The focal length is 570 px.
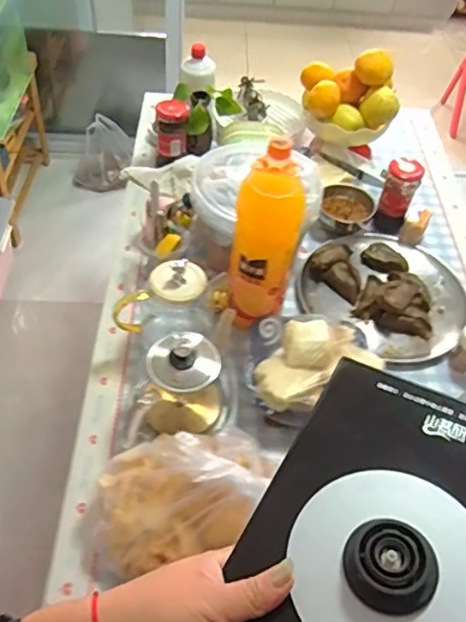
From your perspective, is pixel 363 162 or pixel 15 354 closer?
pixel 363 162

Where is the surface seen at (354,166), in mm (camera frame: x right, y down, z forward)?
(246, -294, 1174)

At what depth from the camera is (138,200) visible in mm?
1106

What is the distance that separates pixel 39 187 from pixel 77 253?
35.6cm

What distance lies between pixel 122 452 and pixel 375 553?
1.403ft

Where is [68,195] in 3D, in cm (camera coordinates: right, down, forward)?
(-63.8, -44.8, 221.3)

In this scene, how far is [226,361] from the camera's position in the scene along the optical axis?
90.0cm

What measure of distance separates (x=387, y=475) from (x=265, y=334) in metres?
0.49

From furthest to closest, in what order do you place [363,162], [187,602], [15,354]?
[15,354] > [363,162] > [187,602]

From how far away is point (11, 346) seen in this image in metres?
1.85

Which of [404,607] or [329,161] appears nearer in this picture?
[404,607]

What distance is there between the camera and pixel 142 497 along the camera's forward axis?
0.68 meters

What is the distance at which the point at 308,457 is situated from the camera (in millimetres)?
415

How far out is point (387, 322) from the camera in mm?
954

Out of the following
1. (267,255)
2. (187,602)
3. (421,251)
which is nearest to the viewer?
(187,602)

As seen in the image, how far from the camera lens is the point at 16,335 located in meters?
1.86

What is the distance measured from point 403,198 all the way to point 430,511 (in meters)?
0.78

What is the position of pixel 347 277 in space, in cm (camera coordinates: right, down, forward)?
(19.9, -5.9, 100.7)

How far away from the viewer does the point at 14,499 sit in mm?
1699

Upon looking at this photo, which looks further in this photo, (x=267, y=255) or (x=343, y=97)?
(x=343, y=97)

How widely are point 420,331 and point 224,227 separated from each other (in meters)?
0.37

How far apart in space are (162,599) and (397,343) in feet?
2.29

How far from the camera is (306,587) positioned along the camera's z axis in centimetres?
36.7
